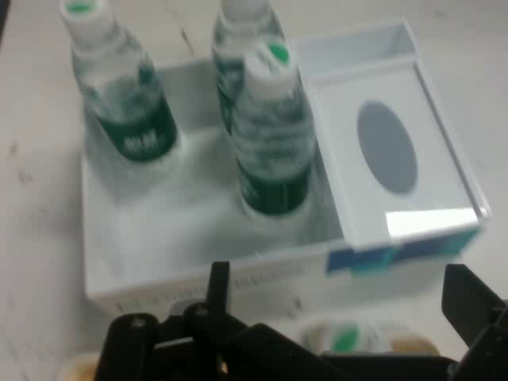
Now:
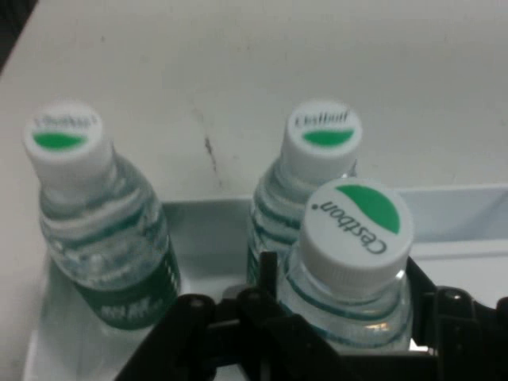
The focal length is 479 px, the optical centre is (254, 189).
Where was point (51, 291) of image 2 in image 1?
[87, 135]
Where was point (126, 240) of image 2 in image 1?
[131, 82]
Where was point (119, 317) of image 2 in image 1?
[137, 147]
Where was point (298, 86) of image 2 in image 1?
out of view
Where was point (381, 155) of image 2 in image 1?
[324, 25]
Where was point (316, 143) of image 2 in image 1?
out of view
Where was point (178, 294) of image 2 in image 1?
[176, 138]
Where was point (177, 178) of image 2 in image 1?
[165, 64]
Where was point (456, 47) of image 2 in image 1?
out of view
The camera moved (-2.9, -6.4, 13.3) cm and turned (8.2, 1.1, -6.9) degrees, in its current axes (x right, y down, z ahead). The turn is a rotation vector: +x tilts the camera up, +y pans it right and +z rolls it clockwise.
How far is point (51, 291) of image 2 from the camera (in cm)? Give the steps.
In image 1: (87, 135)
Lens distortion: small
Without the rotation = (87, 135) rotated by (-8.2, -1.1, 6.9) degrees = (82, 183)
Shift in y = 183 - 291 = -108 px
Pixels from centre = 183 - 189 = -6 px
Depth = (focal length * move down - pixels from centre * move ahead) / shift = (479 * (-6.4) - (-6) * 13.3) / (-108) = (-3065.6 - (-79.8)) / (-108) = -2985.8 / (-108) = 27.6 cm
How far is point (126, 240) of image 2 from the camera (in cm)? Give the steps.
In image 1: (131, 82)
Lens distortion: small
Without the rotation = (131, 82) rotated by (-8.2, -1.1, 6.9) degrees = (134, 138)
Shift in y = 138 - 240 = -102 px
Pixels from centre = 138 - 189 = -51 px
Depth = (focal length * move down - pixels from centre * move ahead) / shift = (479 * (-6.4) - (-51) * 13.3) / (-102) = (-3065.6 - (-678.3)) / (-102) = -2387.3 / (-102) = 23.4 cm
